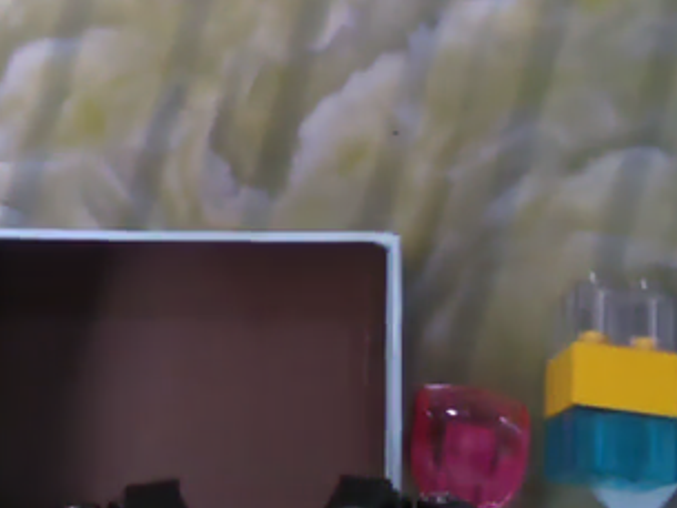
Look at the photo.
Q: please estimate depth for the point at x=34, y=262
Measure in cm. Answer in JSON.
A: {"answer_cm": 33.5}
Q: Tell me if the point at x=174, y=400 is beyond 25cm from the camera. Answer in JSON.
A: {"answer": true}
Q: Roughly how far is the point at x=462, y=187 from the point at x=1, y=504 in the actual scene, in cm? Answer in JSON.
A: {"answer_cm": 19.0}
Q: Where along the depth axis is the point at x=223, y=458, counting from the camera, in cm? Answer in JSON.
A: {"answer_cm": 34.0}
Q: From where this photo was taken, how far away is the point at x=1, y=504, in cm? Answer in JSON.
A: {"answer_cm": 33.5}
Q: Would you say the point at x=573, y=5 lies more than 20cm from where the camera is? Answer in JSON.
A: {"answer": true}
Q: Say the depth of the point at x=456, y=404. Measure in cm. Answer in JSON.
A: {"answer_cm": 33.7}
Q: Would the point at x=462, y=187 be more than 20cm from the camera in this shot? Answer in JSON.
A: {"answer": true}
